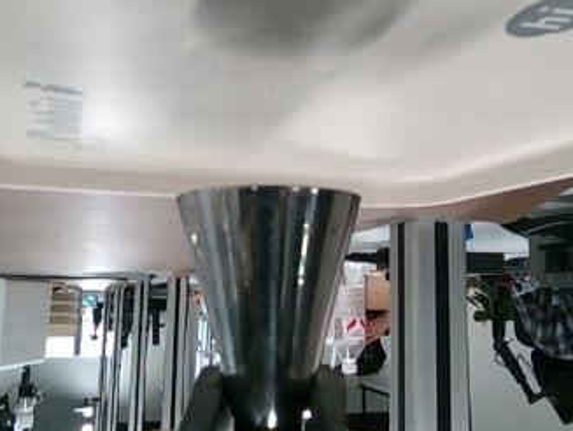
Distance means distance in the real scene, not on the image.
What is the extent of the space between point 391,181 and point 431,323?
14.2 centimetres

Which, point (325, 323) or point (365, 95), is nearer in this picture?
point (325, 323)

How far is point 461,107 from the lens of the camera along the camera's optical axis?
20.1 centimetres

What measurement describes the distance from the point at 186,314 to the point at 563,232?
125.7 centimetres

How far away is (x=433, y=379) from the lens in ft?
1.408

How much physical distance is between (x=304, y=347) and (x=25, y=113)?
0.128m

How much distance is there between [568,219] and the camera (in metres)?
0.442

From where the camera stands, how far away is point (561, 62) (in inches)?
6.33

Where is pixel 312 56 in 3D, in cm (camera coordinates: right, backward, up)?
(0.6, -16.0, 3.8)

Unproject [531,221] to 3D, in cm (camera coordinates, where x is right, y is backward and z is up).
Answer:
(16.5, -45.0, -0.4)

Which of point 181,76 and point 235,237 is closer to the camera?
point 235,237

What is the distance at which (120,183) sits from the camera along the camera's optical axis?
29.9cm

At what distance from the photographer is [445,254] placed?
1.456ft

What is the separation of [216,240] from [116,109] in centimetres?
9.0

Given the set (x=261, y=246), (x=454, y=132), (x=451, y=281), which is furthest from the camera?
(x=451, y=281)

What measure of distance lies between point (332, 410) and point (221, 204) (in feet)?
0.157

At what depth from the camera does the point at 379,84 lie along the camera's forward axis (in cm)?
18.1

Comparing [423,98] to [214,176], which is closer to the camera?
[423,98]

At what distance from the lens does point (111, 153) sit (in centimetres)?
27.3

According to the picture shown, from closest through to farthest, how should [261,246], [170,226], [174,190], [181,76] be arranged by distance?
[261,246]
[181,76]
[174,190]
[170,226]

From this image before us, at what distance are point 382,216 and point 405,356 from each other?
9.2 centimetres

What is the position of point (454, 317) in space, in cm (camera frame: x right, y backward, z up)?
(10.9, -43.9, -6.6)

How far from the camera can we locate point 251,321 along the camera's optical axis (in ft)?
0.453
